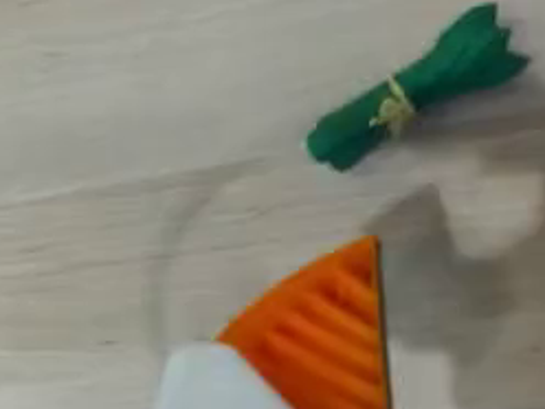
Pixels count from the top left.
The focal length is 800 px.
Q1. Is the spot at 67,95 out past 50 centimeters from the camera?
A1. no

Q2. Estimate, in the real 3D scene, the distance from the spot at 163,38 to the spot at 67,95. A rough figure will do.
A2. The straight-line distance between the spot at 163,38 and the spot at 67,95 is 4 centimeters.

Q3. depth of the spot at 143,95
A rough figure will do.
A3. From where the picture was taken, the spot at 143,95 is about 32 centimeters away.

